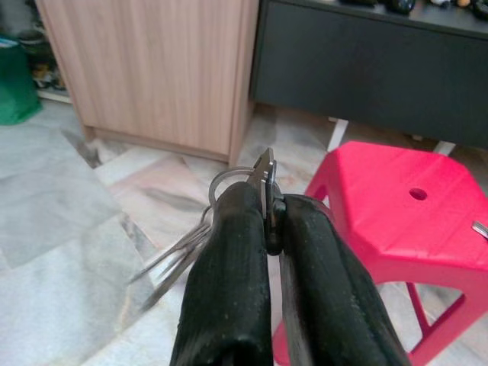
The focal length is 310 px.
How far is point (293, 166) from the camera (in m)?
1.192
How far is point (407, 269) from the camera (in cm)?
42.5
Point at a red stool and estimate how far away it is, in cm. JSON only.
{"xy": [406, 206], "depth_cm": 47.8}
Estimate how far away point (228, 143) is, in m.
1.024
